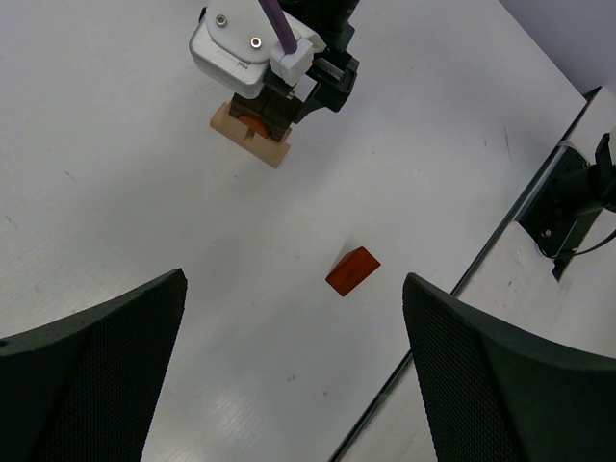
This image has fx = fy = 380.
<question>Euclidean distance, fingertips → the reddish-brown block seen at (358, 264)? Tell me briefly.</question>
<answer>The reddish-brown block seen at (358, 264) sits 26.7cm from the gripper's fingertips.</answer>
